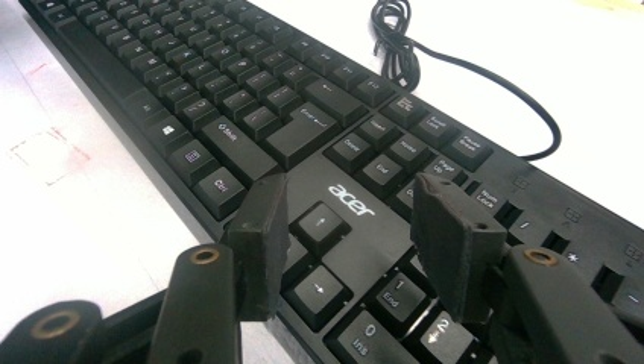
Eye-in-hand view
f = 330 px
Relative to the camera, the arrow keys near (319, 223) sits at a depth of 13.3cm.
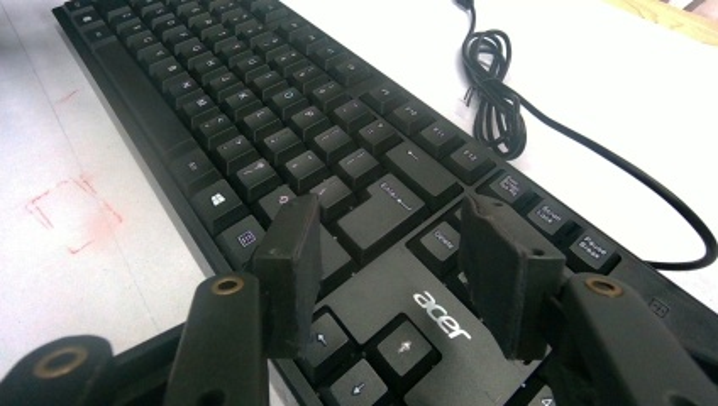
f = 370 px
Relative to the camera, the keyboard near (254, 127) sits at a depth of 17.4cm.
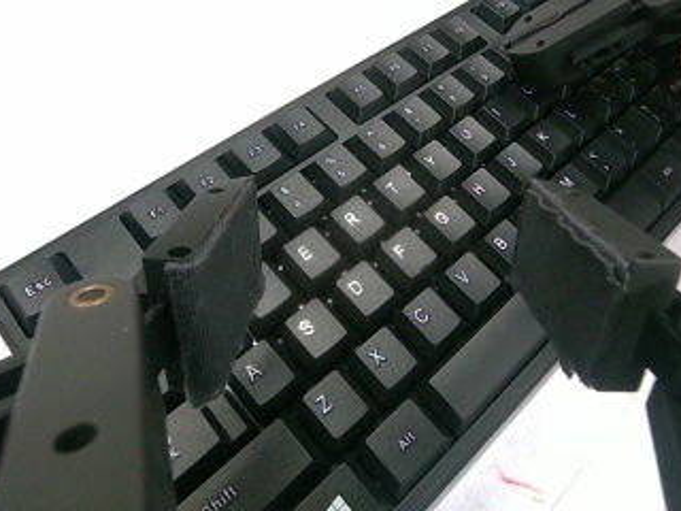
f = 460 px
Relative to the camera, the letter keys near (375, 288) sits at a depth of 13.7cm.
